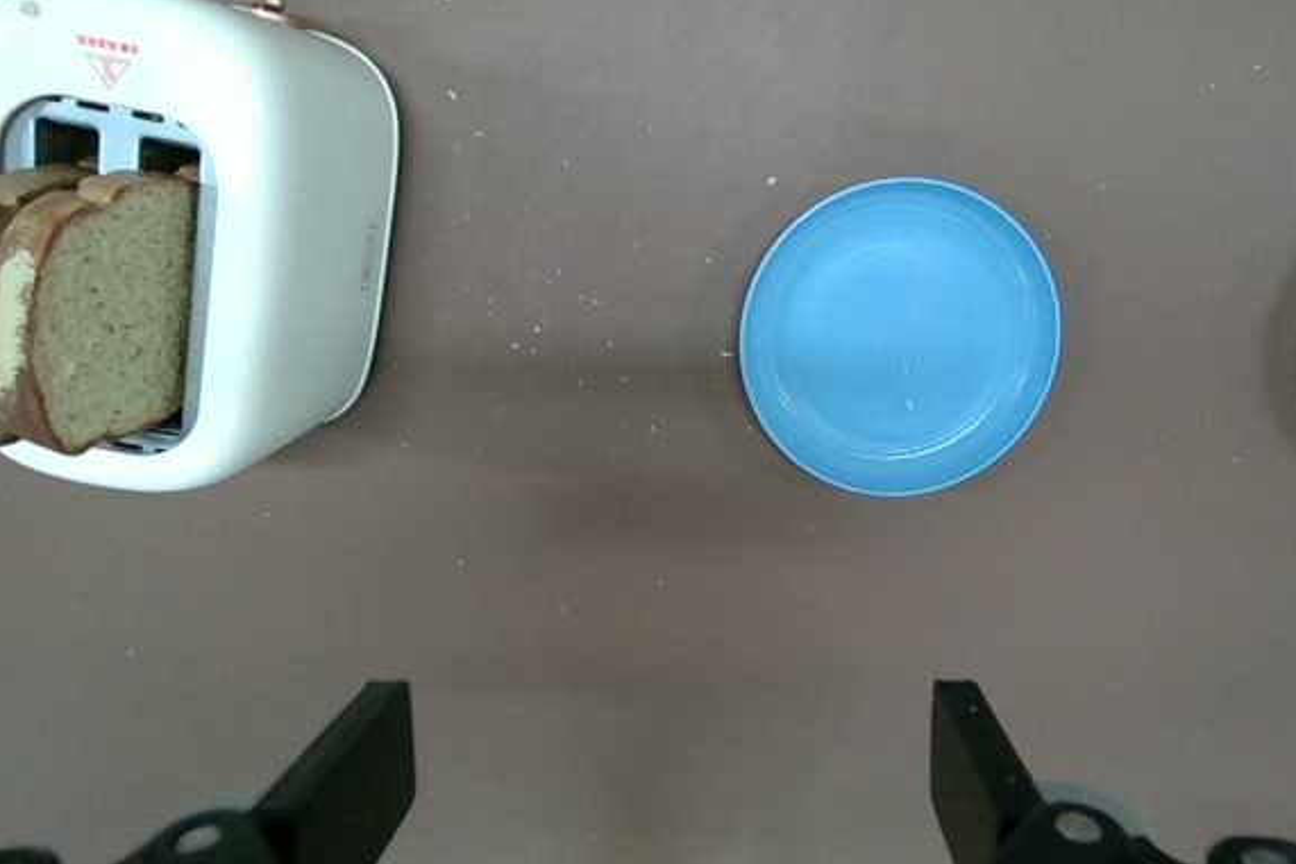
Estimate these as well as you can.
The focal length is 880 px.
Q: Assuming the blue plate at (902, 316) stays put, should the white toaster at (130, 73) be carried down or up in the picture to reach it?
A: down
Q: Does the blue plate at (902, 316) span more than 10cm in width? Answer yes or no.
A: yes
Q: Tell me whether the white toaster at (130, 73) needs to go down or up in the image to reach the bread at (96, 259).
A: down
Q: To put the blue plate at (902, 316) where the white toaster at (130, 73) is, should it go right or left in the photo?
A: left
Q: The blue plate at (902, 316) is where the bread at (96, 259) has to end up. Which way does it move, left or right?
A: right
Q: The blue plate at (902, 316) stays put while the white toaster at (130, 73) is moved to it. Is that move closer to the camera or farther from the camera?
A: farther
